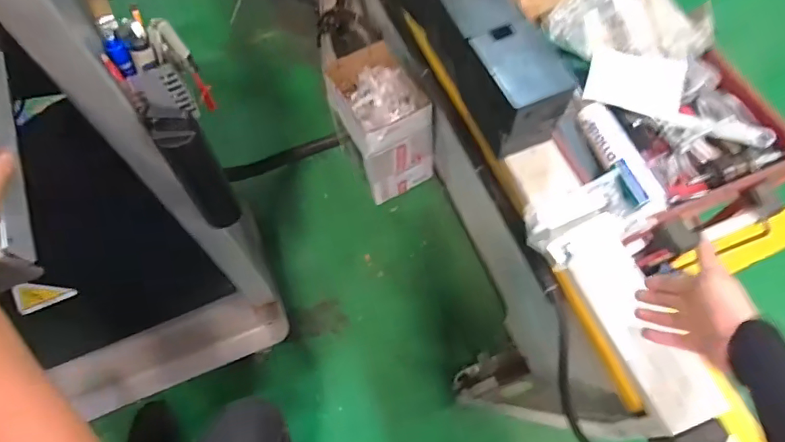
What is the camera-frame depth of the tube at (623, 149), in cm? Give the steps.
Opposite edges: (584, 104), (656, 212)
True size across the line of sight ≈ 20.5 cm
Size in pixels = √((656 − 584)² + (212 − 104)²) = 130 px
Focal length ≈ 490 px
Distance = focal length × true size / size in pixels = 490 × 20.5 / 130 = 77.3 cm
